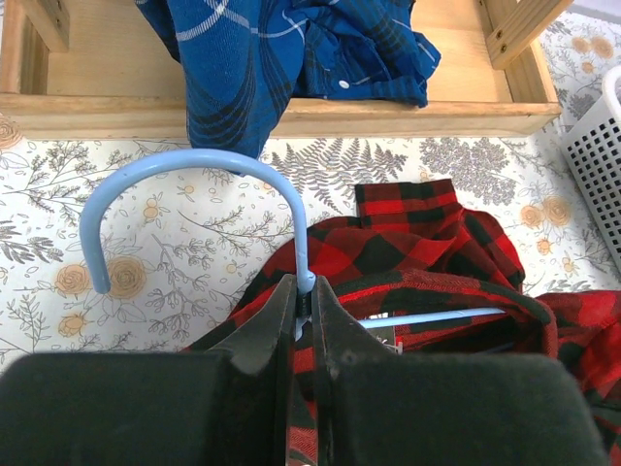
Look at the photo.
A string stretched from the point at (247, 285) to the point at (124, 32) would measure 30.0 cm.
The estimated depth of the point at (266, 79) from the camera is 30.7 cm.
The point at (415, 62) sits 40.1 cm from the camera.
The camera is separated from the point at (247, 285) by 36.0 cm.
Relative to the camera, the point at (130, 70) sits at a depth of 38.5 cm.
